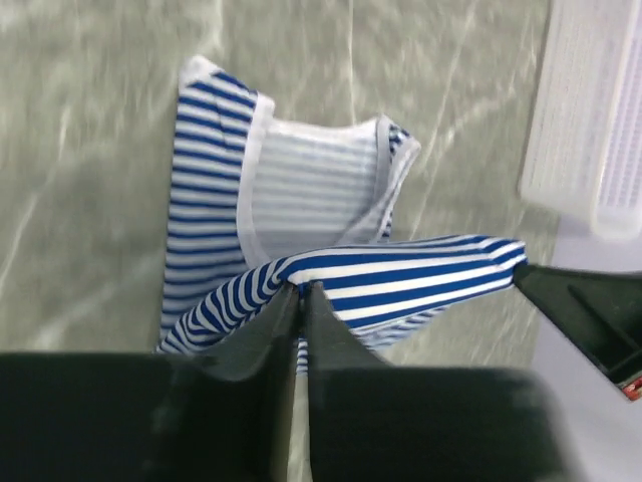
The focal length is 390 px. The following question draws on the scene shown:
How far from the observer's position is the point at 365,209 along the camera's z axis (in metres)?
0.34

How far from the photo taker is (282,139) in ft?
0.91

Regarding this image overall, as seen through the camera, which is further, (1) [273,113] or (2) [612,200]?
(2) [612,200]

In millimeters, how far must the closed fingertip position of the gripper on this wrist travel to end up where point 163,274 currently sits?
128

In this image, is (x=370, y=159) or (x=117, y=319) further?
(x=370, y=159)

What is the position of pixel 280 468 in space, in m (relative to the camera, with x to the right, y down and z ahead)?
(-0.008, 0.048, 0.083)

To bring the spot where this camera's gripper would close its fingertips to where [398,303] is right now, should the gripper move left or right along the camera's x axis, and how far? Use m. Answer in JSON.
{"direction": "right", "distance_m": 0.046}

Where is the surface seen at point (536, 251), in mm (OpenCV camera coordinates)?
(340, 12, 611)

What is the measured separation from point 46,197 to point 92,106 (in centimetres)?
5.2

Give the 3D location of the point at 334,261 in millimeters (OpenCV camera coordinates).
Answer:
(7, 8, 175)

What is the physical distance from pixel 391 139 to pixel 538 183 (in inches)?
10.80

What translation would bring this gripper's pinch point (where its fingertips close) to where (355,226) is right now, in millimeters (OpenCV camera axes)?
(37, -32, 186)

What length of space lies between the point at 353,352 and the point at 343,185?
252 mm

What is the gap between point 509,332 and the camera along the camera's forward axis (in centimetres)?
59.7

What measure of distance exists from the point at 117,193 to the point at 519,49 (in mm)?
482

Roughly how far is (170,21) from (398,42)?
0.20 metres

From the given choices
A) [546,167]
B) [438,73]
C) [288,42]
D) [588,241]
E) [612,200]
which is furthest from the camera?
[588,241]

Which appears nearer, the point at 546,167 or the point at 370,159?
the point at 370,159

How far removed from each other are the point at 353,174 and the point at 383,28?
12.2 cm

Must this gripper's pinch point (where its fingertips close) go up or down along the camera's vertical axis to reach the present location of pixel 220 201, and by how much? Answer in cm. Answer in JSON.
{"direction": "up", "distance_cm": 4.5}

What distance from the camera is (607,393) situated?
63.4 centimetres

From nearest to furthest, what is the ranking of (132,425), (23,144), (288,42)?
1. (132,425)
2. (23,144)
3. (288,42)

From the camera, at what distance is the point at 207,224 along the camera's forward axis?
24.7cm

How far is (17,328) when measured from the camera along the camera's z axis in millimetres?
197

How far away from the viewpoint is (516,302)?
597 mm

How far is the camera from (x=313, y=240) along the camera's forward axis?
0.31 metres

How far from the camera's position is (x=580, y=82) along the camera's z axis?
45.6 centimetres
